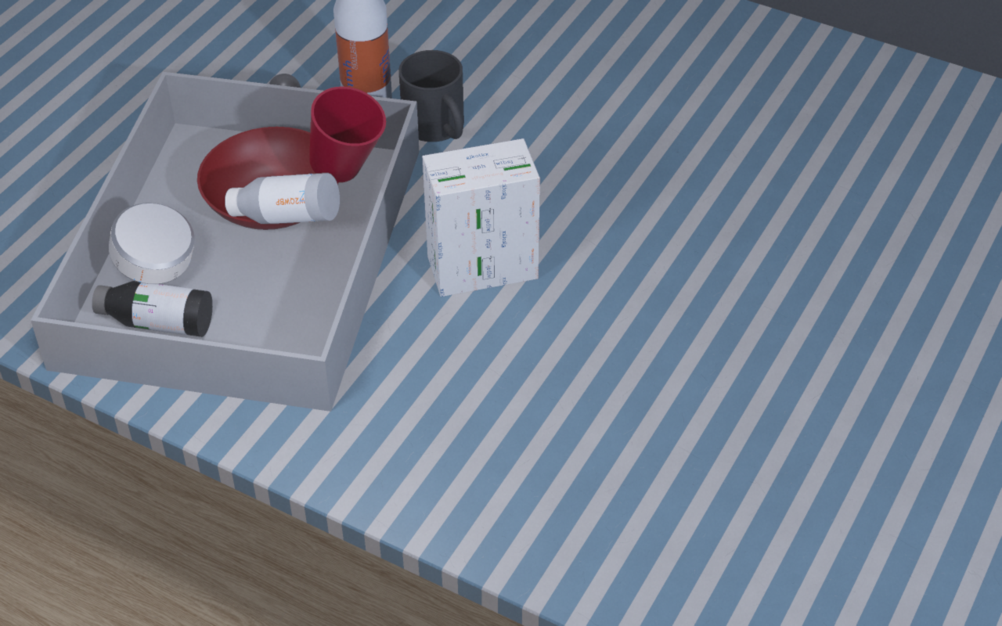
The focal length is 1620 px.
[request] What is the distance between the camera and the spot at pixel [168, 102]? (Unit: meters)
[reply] 1.89
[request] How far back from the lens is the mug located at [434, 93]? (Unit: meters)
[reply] 1.85
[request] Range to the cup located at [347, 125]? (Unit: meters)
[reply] 1.79
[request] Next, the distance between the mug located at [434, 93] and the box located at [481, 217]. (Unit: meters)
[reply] 0.25
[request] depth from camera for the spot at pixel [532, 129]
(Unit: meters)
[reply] 1.92
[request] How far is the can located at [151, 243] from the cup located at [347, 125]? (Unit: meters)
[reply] 0.26
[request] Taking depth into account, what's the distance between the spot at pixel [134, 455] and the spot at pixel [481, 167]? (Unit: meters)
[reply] 1.14
